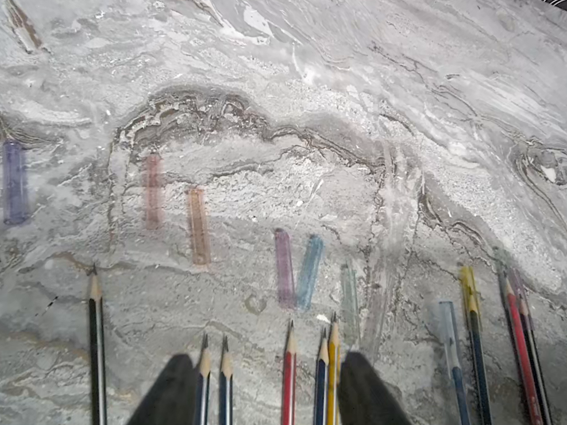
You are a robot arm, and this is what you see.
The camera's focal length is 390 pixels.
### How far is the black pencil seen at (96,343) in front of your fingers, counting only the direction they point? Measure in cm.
7.9 centimetres

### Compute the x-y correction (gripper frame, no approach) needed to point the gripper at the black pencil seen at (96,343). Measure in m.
left by 0.091 metres and down by 0.084 metres

